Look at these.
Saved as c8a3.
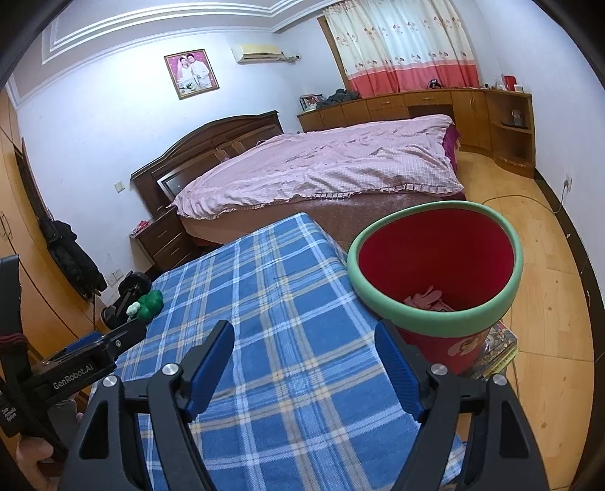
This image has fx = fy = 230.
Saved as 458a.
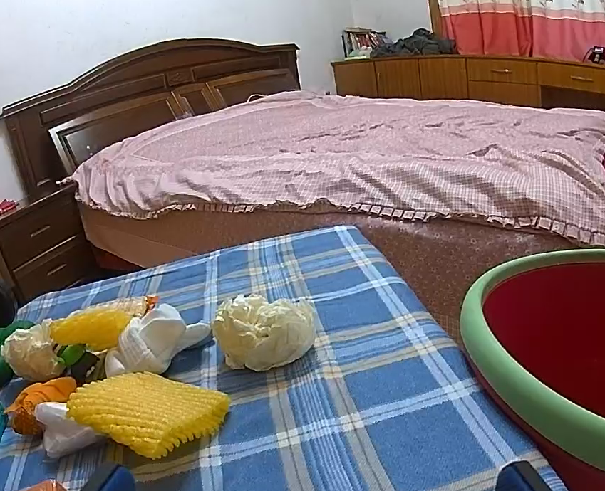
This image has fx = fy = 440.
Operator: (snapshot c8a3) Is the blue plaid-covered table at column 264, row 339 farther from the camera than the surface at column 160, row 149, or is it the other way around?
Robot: the surface at column 160, row 149
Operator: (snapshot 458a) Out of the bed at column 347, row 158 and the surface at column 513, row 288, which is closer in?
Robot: the surface at column 513, row 288
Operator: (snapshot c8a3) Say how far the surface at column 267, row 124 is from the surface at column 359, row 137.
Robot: about 72.1 inches
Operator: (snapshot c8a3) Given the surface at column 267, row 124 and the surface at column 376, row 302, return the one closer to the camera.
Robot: the surface at column 376, row 302
